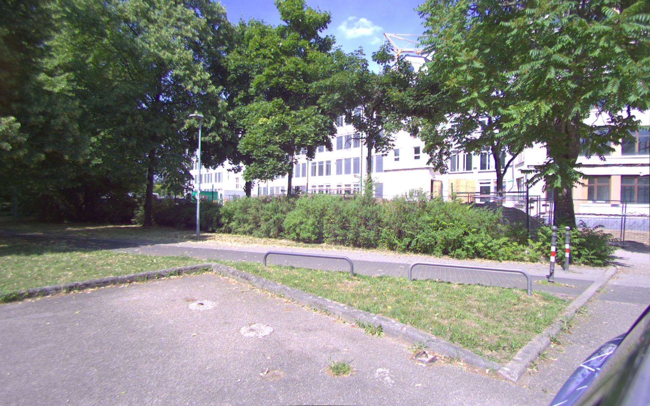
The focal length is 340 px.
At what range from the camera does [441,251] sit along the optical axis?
381 inches

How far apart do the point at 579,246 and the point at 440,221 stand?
348 cm

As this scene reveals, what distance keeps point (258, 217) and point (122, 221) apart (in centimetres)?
1036

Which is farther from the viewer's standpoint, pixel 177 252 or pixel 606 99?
pixel 177 252

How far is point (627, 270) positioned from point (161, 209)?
18.4m

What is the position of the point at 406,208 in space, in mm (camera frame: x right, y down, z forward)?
(2677, 288, 10450)

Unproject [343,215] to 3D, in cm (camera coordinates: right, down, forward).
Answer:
(75, 51, 1099)

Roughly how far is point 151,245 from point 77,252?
6.79 feet

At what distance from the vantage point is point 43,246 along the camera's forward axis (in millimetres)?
10139

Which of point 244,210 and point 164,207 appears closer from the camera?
point 244,210

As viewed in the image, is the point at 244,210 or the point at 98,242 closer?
the point at 98,242

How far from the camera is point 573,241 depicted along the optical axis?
28.9 feet

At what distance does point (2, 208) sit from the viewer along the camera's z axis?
1002 inches

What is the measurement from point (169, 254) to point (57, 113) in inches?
190

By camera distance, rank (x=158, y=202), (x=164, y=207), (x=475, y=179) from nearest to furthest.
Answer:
(x=164, y=207), (x=158, y=202), (x=475, y=179)

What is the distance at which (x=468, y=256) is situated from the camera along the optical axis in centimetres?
943

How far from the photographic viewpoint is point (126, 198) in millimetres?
18606

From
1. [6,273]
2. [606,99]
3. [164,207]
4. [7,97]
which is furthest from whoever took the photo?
[164,207]

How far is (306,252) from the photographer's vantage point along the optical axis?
976cm

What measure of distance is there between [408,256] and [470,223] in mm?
2017

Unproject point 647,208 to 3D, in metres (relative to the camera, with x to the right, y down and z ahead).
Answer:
(28.56, 0.77, 29.35)

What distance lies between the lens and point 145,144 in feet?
44.3

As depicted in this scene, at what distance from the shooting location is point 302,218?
1186 cm
